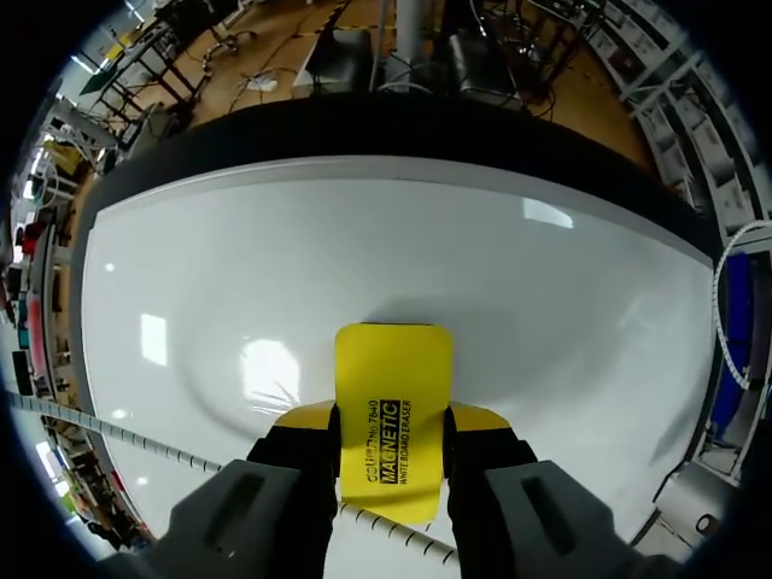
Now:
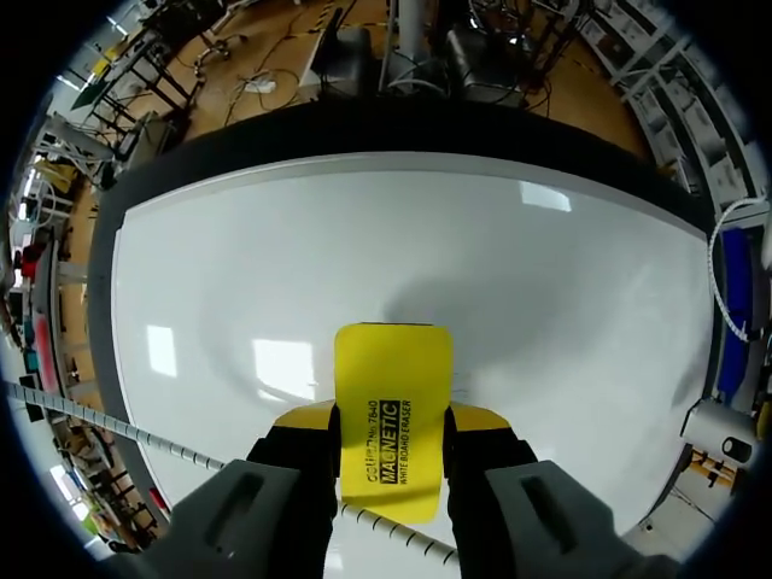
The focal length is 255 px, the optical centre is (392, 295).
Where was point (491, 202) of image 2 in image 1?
[398, 213]
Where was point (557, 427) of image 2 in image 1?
hidden
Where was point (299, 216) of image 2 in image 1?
[202, 233]
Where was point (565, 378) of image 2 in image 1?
hidden
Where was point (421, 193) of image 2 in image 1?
[311, 206]
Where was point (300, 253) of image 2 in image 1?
[199, 271]
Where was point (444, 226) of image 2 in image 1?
[331, 245]
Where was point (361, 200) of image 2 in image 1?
[251, 216]
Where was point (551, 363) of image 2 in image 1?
hidden
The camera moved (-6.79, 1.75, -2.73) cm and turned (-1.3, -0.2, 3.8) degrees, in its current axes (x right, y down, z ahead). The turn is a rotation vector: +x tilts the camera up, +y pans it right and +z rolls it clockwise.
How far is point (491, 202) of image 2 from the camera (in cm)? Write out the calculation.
In image 1: (398, 213)
Lens distortion: too large to triangulate
Estimated depth: about 15.8 cm
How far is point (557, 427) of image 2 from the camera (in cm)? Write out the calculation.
In image 1: hidden, so can't triangulate
Estimated depth: about 15.4 cm
